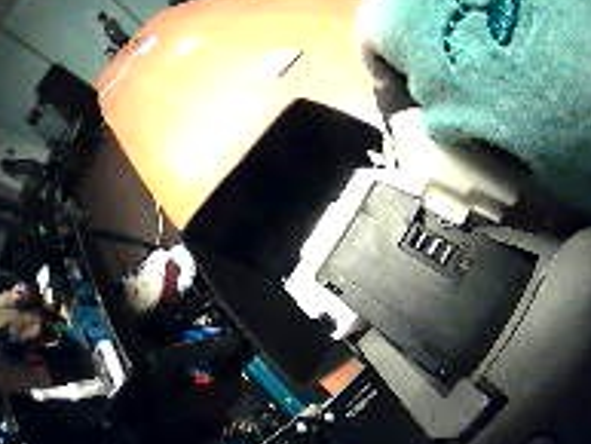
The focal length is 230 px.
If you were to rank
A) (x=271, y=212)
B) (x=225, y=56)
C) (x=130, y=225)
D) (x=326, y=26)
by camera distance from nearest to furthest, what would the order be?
(x=271, y=212), (x=326, y=26), (x=225, y=56), (x=130, y=225)

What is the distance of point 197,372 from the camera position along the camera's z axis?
1016 millimetres

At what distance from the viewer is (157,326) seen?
3.796ft

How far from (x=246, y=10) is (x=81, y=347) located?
6.487ft

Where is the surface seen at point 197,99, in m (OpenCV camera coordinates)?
(-0.422, -0.551, 0.889)

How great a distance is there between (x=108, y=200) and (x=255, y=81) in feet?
8.402

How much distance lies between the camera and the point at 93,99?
284.9 centimetres

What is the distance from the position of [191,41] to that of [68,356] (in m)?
1.893

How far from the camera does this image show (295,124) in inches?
14.05

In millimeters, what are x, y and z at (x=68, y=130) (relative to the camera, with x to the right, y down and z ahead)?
(-4026, -1700, 2744)

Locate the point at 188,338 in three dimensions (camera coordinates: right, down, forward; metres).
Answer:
(-0.504, 0.572, 0.968)

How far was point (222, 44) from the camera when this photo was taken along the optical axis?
39.22 inches

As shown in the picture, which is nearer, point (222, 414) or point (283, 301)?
point (283, 301)

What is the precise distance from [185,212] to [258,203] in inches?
17.44

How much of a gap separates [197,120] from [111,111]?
109.5 centimetres

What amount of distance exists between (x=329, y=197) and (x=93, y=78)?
18.819 ft

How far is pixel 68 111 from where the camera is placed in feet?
8.464

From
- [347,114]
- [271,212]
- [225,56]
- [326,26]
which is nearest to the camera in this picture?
[347,114]

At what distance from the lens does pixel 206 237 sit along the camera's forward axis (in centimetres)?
36.5

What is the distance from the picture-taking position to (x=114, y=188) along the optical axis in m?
2.259

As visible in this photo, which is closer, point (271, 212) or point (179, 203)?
point (271, 212)

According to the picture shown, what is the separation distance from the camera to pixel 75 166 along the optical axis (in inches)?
117.98

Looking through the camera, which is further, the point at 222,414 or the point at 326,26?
the point at 222,414
